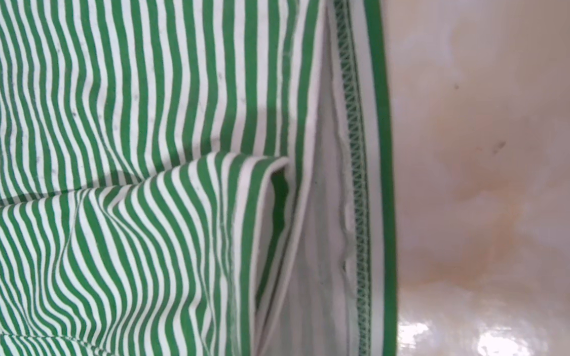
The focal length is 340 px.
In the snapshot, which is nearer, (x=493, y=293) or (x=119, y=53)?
(x=493, y=293)

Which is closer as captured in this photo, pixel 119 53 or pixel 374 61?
pixel 374 61

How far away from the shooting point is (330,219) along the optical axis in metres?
0.126

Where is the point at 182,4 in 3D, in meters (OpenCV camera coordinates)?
(-0.041, -0.064, 0.133)

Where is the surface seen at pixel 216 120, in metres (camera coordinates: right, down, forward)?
(-0.028, -0.021, 0.135)

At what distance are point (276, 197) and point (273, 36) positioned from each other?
0.054 metres

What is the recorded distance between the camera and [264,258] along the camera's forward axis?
4.84 inches

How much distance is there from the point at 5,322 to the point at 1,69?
158 mm

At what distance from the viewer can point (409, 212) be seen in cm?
12.0

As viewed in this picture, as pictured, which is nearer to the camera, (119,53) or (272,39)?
(272,39)

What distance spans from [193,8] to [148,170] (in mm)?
66

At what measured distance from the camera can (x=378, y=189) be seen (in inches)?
4.78

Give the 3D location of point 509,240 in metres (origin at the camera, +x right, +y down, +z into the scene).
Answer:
(0.068, 0.018, 0.112)

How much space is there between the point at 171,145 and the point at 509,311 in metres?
0.134

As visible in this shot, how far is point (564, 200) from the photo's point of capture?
0.349ft

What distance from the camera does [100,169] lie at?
15.9cm

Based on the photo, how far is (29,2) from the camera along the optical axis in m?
0.158

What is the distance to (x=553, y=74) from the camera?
4.09 inches

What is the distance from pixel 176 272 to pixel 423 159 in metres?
0.110

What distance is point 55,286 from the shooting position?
182mm

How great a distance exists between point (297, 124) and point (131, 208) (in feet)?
0.278
